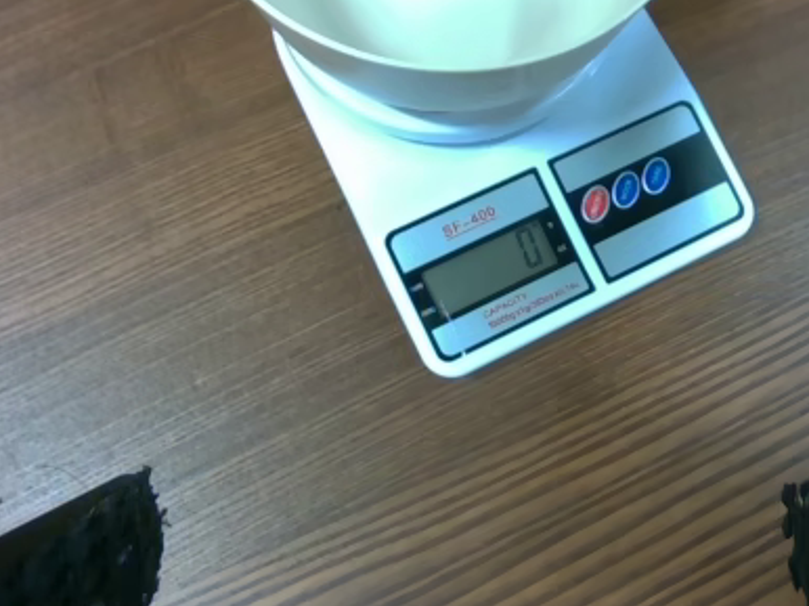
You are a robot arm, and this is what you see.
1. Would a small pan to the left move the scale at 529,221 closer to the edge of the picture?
yes
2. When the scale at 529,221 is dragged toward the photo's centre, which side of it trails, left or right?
right
